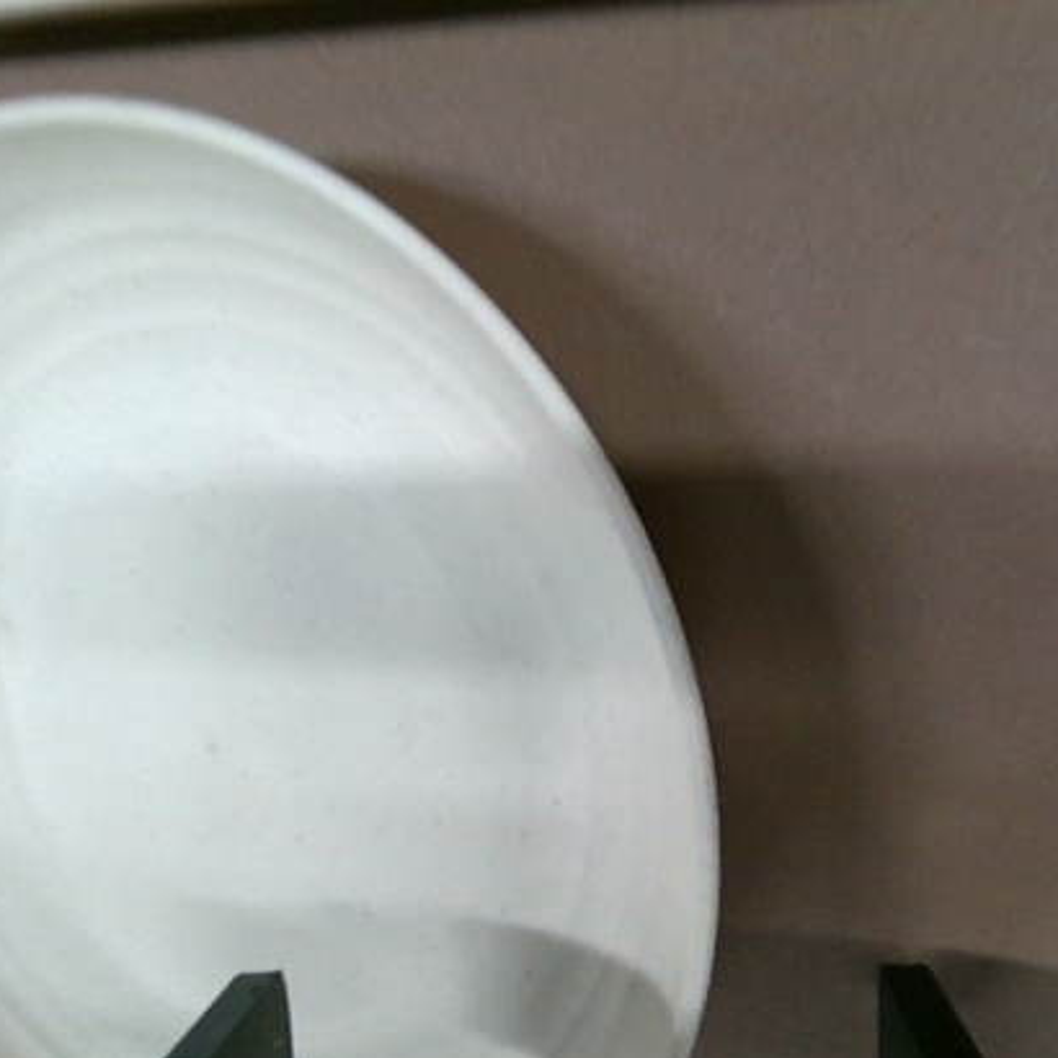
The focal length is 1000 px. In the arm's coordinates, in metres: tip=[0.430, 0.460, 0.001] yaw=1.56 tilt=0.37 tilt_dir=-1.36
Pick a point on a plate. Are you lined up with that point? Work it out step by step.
Plate: at (251, 643)
Spot straight below the gripper: (585, 986)
Gap right in the image ≈ -0.063 m
Gap up in the image ≈ 0.053 m
Image right, in the arm's axes = (cos(yaw), sin(yaw)) = (cos(1.56), sin(1.56)) = (0.011, 1.000)
Image up, in the arm's axes = (-sin(yaw), cos(yaw)) = (-1.000, 0.011)
Move = gap right × image right + gap up × image up = -0.063 × (0.011, 1.000) + 0.053 × (-1.000, 0.011) = (-0.054, -0.062) m
Goal = tip + move = (0.430, 0.460) + (-0.054, -0.062) = (0.376, 0.398) m
Length of the move = √((-0.054)² + (-0.062)²) = 0.082 m
Lined up (within 0.02 m)? 0.082 ≥ 0.02, so no
